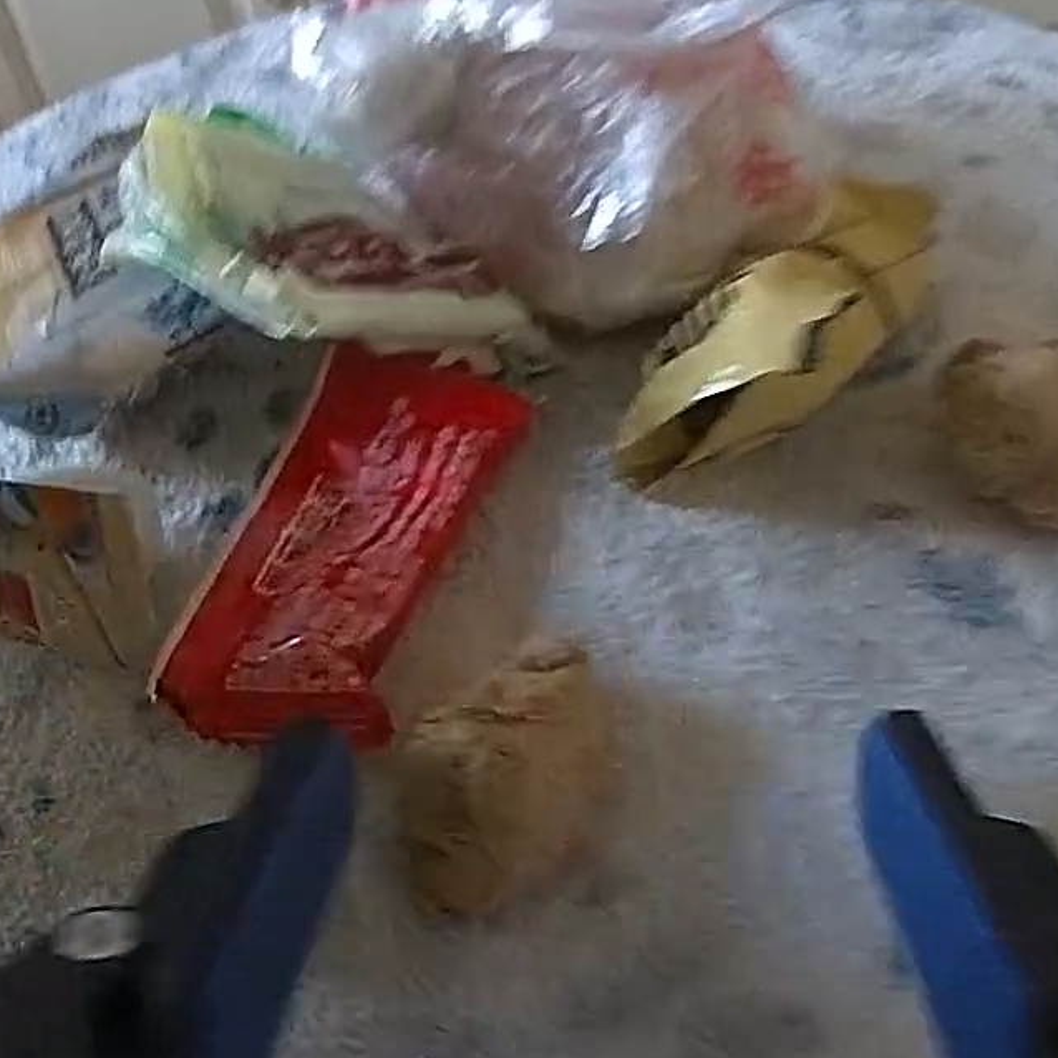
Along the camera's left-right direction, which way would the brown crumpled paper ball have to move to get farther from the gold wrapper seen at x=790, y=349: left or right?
left
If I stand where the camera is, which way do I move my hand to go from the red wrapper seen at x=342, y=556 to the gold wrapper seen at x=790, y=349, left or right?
right
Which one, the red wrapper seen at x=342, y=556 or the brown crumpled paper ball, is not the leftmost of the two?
the brown crumpled paper ball
